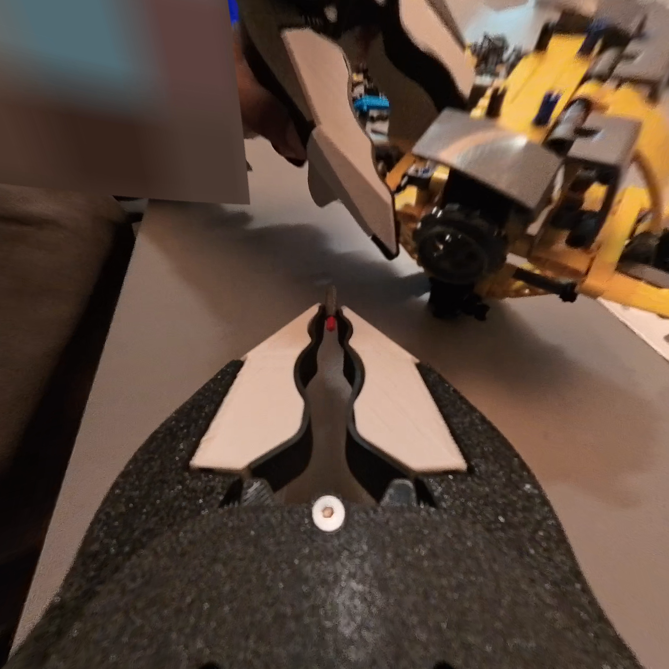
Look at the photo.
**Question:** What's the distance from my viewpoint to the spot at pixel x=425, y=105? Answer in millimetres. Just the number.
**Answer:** 163

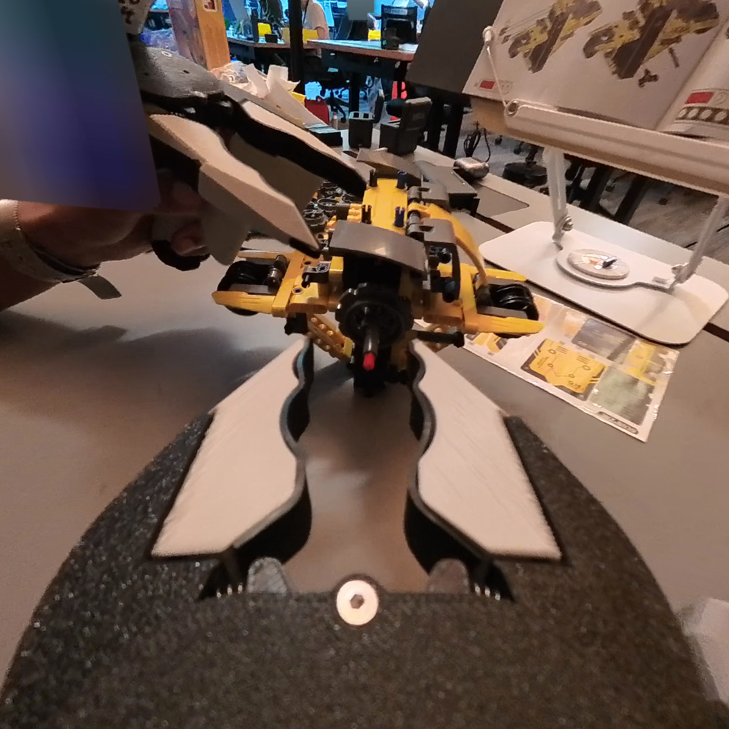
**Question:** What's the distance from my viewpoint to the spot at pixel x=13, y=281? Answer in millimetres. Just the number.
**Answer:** 260

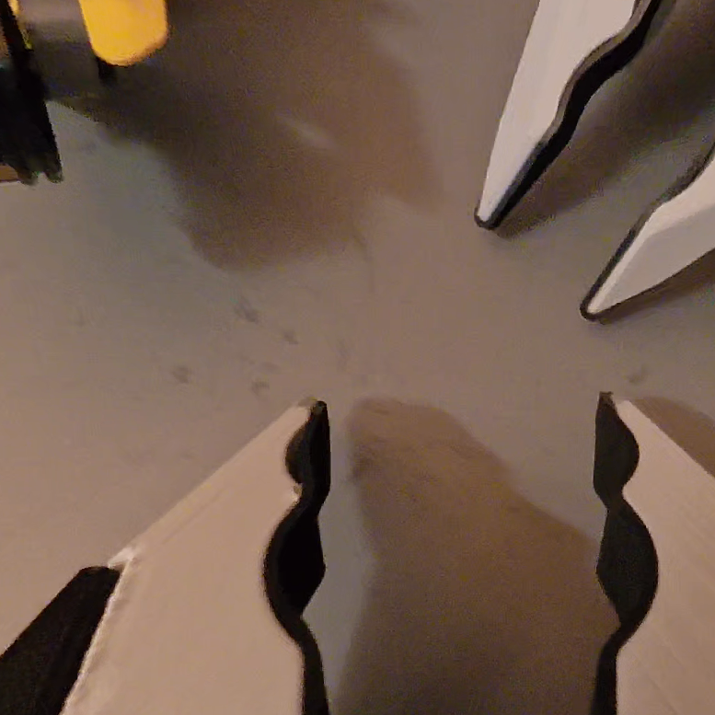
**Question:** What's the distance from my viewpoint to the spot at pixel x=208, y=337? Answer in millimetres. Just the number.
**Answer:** 180

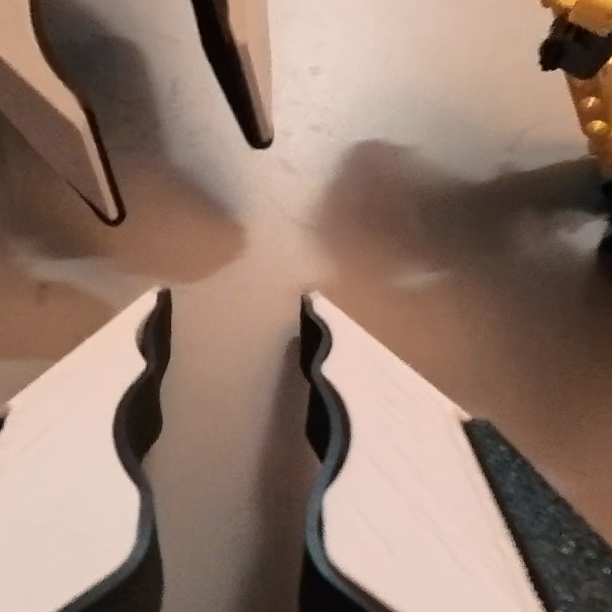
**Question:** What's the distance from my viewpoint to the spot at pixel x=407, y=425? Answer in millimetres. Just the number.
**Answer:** 94

